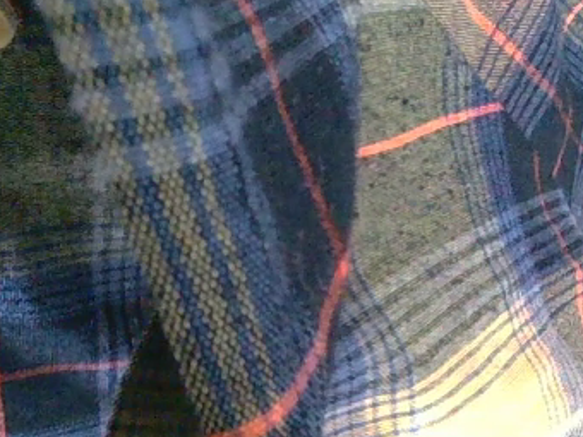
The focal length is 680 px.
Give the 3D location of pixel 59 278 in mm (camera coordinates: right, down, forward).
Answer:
(-47, 12, 134)

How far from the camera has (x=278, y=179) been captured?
3.19 inches

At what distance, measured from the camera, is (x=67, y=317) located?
139 millimetres

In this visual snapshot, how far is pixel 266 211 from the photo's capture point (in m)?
0.07

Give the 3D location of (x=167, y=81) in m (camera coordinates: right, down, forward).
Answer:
(-0.012, -0.013, 0.065)

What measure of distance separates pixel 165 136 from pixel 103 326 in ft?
0.29

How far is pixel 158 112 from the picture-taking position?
0.06m

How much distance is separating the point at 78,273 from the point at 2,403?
1.28 inches

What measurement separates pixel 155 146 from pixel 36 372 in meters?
0.10

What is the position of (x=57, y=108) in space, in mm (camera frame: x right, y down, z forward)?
(-42, -19, 120)

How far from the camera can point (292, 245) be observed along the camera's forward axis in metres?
0.08

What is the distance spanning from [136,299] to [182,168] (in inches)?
3.31

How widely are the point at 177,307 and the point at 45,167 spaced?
0.07 metres

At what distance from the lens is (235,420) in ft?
0.22

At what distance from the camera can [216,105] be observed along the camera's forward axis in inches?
2.73

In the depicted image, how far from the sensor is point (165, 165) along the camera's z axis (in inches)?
2.53

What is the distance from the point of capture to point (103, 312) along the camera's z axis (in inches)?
5.57
